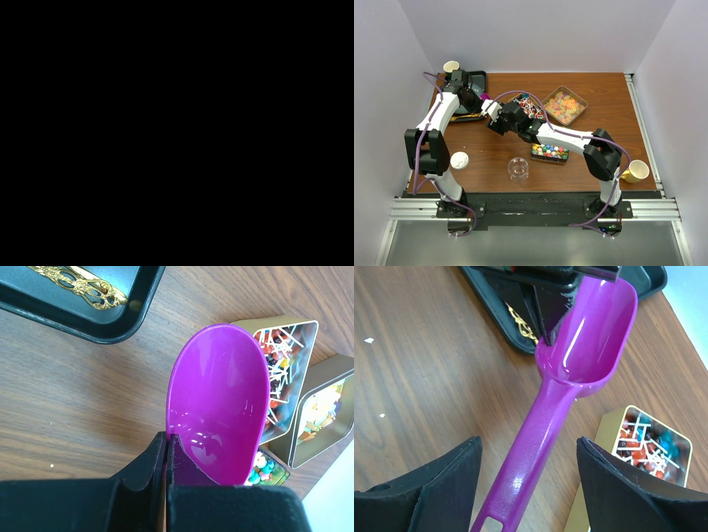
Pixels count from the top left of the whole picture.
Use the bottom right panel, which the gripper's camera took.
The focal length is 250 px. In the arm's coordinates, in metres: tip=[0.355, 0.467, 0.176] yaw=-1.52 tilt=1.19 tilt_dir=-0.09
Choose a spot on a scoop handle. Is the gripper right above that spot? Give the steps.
Scoop handle: pixel (531, 464)
Going straight down, the gripper lands at: (528, 441)
Error right in the picture: about 0.000 m
Error up in the picture: about -0.014 m
Picture right, in the arm's axes = (cos(yaw), sin(yaw)) = (cos(-1.52), sin(-1.52)) = (0.051, -0.999)
Picture up, in the arm's axes = (-sin(yaw), cos(yaw)) = (0.999, 0.051)
Move = error right * picture right + error up * picture up = 0.000 * (0.051, -0.999) + (-0.014) * (0.999, 0.051) = (-0.014, -0.001) m
Goal = tip + move = (0.355, 0.467) + (-0.014, -0.001) = (0.341, 0.466) m
Distance to move = sqrt((-0.014)^2 + (-0.001)^2) = 0.014 m
Lined up (within 0.02 m)? 0.014 < 0.02, so yes
